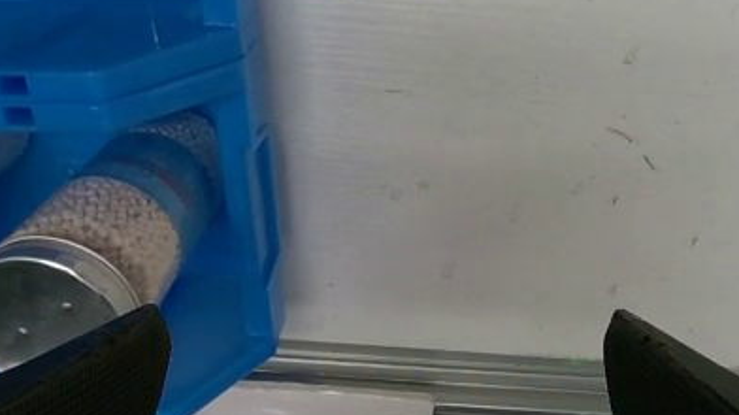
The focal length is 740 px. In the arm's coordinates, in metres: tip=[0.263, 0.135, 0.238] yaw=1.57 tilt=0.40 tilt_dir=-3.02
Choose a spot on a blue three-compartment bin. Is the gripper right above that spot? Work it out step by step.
Blue three-compartment bin: at (72, 12)
Where the gripper would land: (429, 48)
Error right in the picture ~ -0.154 m
Error up in the picture ~ 0.022 m
Picture right, in the arm's axes = (cos(yaw), sin(yaw)) = (cos(1.57), sin(1.57)) = (0.001, 1.000)
Picture up, in the arm's axes = (-sin(yaw), cos(yaw)) = (-1.000, 0.001)
Move = error right * picture right + error up * picture up = -0.154 * (0.001, 1.000) + 0.022 * (-1.000, 0.001) = (-0.022, -0.154) m
Goal = tip + move = (0.263, 0.135) + (-0.022, -0.154) = (0.241, -0.019) m
Length of the move = sqrt((-0.022)**2 + (-0.154)**2) = 0.156 m
Lined up (within 0.02 m)? 0.156 >= 0.02, so no
